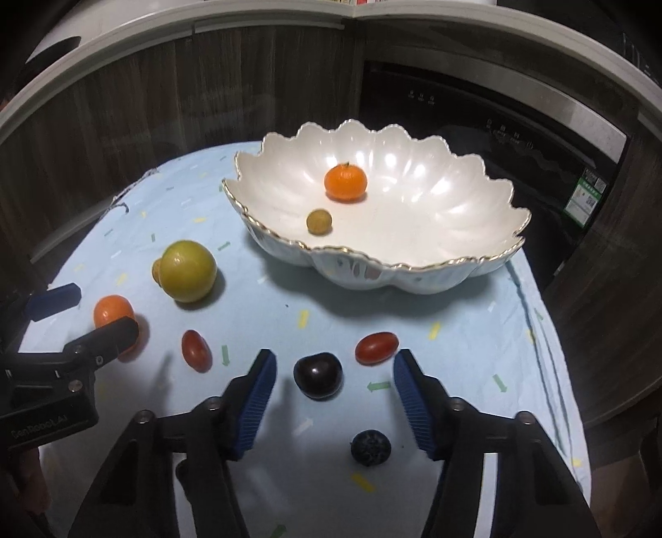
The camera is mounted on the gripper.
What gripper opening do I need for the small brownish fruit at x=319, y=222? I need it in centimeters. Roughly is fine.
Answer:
2cm.
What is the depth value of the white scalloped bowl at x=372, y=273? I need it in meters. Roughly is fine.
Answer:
0.14m.
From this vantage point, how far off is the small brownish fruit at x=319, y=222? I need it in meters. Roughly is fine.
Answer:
0.22m.
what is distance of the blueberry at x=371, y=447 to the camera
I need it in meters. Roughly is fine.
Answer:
0.11m.
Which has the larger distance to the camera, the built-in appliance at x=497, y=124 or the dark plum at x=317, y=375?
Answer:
The built-in appliance.
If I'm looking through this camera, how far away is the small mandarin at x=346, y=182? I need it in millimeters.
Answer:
248mm.
